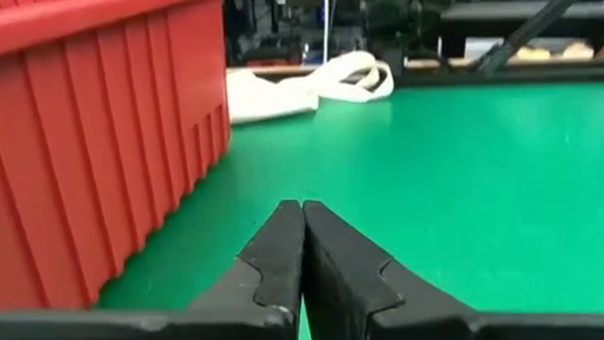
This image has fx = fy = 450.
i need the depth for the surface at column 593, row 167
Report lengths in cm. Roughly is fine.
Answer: Approx. 47 cm
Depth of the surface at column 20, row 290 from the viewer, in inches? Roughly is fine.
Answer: Approx. 10 in
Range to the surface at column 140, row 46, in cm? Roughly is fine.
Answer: Approx. 32 cm
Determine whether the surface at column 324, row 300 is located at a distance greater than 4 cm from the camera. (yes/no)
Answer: Yes
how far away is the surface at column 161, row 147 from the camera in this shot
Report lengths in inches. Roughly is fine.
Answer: Approx. 15 in
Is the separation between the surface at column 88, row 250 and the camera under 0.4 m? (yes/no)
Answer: Yes
